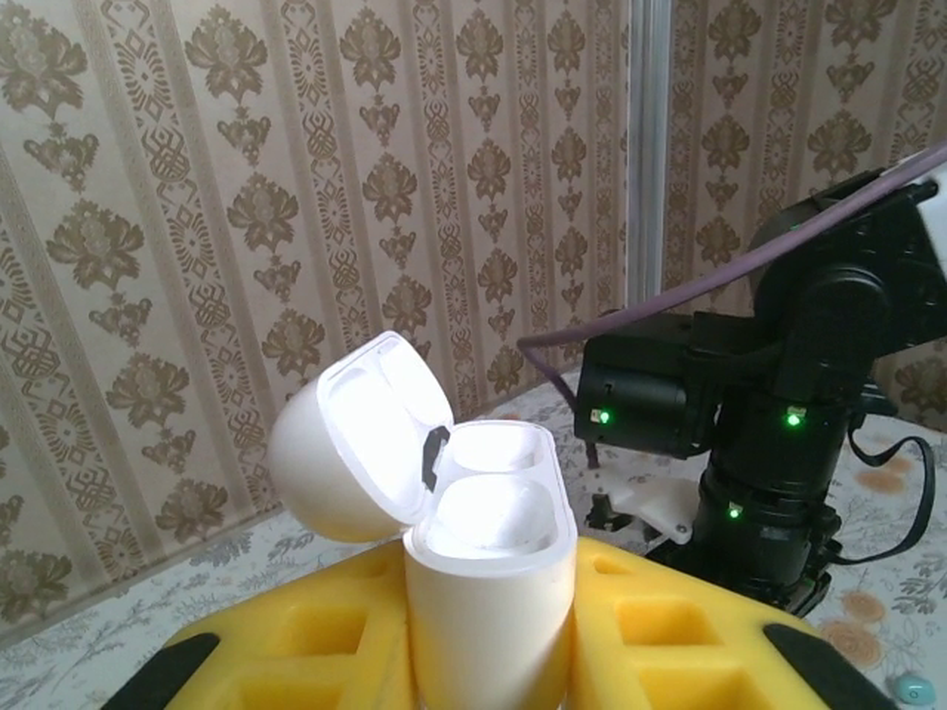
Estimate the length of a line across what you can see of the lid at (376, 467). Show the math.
Physical span ≈ 2.0 cm
Edges: (321, 376), (411, 524)
Span in the image = √((411 − 321)² + (524 − 376)²) = 173 px
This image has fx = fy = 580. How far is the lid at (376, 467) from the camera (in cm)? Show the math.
Distance = focal length × physical span ÷ span in the image = 580 × 2.0 ÷ 173 = 6.7 cm
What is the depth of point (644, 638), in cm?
7.3
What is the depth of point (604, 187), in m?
0.845
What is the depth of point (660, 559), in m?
0.313
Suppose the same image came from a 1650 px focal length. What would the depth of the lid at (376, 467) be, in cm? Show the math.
Distance = focal length × physical span ÷ span in the image = 1650 × 2.0 ÷ 173 = 19.1 cm
